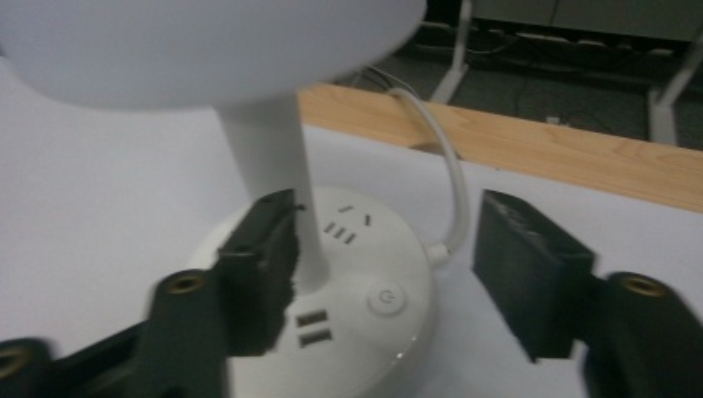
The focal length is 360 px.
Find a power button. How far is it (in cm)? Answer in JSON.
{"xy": [383, 300], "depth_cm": 15.3}
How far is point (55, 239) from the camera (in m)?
0.23
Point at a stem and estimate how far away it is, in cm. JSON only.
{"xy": [271, 174], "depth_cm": 11.2}
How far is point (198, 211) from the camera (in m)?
0.24
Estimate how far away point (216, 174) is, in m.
0.26
